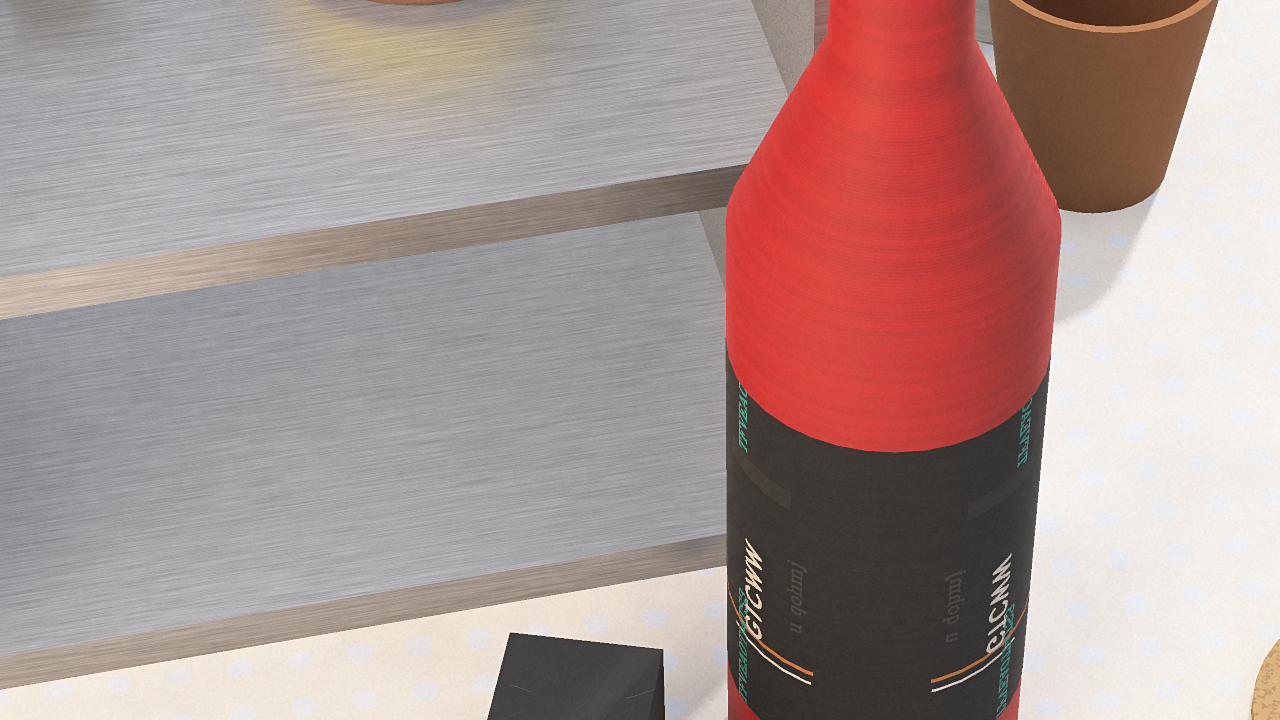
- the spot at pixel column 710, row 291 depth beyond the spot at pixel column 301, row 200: 170 millimetres.
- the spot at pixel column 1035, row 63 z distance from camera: 972 millimetres.
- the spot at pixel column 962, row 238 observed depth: 697 millimetres.
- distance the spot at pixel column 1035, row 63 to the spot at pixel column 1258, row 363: 112 millimetres.
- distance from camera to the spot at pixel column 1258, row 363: 962 millimetres.
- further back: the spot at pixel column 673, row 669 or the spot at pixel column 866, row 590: The spot at pixel column 673, row 669.
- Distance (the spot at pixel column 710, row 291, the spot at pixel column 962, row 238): 278 millimetres.
